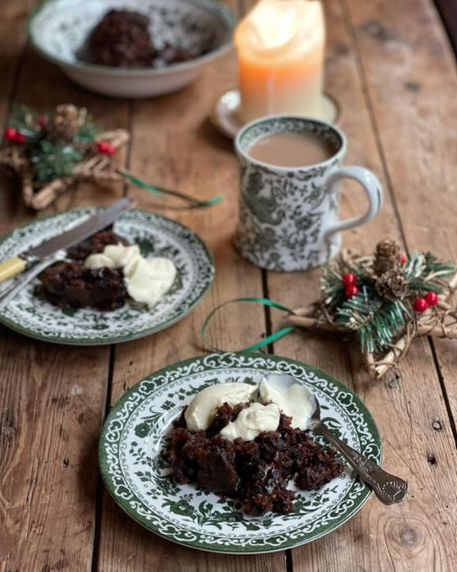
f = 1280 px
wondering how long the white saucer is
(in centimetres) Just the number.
11.8
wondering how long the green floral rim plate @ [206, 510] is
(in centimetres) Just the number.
17.4
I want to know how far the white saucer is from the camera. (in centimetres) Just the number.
116.4
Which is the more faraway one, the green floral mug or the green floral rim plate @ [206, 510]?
green floral mug
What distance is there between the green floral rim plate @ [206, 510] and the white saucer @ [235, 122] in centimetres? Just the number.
48.5
